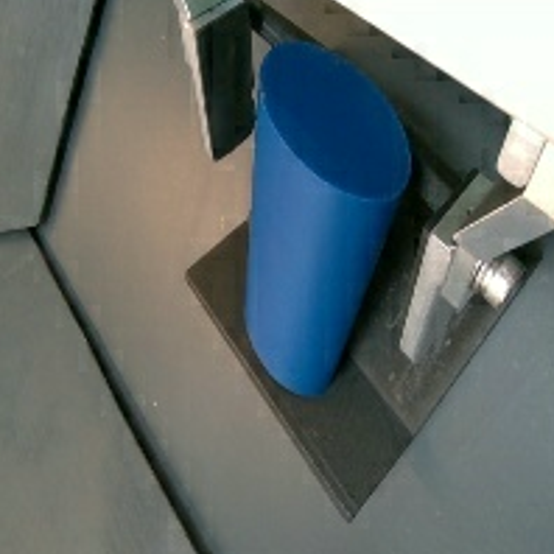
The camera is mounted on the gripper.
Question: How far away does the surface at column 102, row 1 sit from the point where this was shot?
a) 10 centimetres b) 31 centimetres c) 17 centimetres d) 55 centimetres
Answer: b)

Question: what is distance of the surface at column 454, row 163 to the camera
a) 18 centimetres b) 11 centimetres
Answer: a)

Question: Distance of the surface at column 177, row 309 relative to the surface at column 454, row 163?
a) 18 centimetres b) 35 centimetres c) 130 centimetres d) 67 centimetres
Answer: a)

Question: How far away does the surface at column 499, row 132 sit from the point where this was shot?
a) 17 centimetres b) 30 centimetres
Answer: a)

